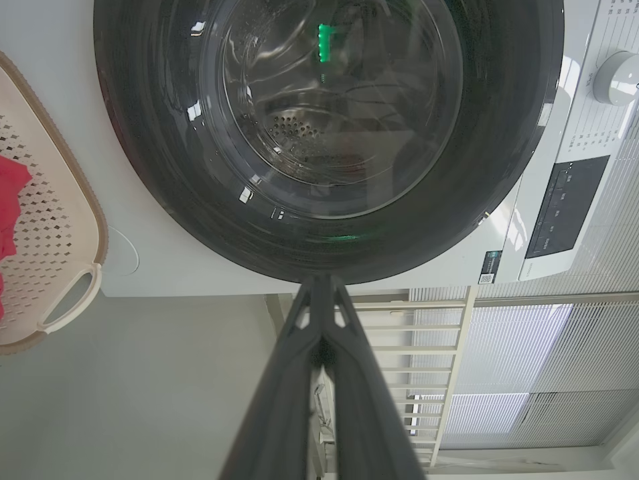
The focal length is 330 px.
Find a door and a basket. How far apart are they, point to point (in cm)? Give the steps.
Door: pixel (495, 165), depth ≈ 36.4 cm
Basket: pixel (60, 191), depth ≈ 40.9 cm
Gap in the image plane ≈ 52.8 cm
Depth gap = 40.9 - 36.4 = 4.5 cm
Total distance = √(gap in the image plane² + depth gap²) = √(52.8² + 4.5²) = 53.0 cm
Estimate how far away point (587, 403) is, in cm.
187.1
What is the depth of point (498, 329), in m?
1.577
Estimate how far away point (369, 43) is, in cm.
37.3
